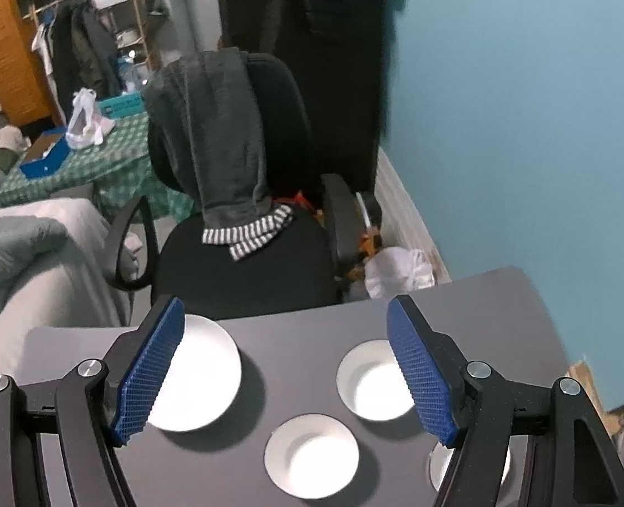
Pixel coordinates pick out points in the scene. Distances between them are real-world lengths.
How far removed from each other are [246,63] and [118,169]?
100.8 cm

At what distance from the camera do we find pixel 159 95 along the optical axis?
0.703 metres

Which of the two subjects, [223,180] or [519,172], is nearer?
[519,172]

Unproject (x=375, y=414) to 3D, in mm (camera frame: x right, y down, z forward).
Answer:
(84, 211, 406)

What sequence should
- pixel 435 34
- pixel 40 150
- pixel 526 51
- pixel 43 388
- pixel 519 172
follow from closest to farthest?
pixel 43 388 < pixel 526 51 < pixel 519 172 < pixel 435 34 < pixel 40 150

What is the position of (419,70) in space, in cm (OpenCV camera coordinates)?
(28.2, -45.5, 75.1)

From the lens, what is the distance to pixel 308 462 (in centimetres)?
37.2

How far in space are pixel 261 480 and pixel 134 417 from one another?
0.390m

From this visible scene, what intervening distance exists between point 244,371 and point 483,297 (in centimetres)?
38.9

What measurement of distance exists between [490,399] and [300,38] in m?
0.991

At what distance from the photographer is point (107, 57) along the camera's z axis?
4.863ft

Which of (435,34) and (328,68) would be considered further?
(328,68)

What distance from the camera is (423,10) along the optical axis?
2.041ft

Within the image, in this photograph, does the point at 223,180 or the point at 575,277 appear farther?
the point at 223,180

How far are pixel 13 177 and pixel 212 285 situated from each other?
156.3 centimetres

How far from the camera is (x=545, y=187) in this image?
17.38 inches

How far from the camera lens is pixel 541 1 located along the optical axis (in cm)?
30.0

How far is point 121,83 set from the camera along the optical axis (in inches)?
64.61

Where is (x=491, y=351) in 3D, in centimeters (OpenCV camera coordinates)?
(27.1, 15.4, 45.3)

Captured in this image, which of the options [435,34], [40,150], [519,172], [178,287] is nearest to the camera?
[519,172]

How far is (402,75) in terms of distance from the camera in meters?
0.851

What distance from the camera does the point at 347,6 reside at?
29.63 inches

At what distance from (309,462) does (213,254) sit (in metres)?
0.618
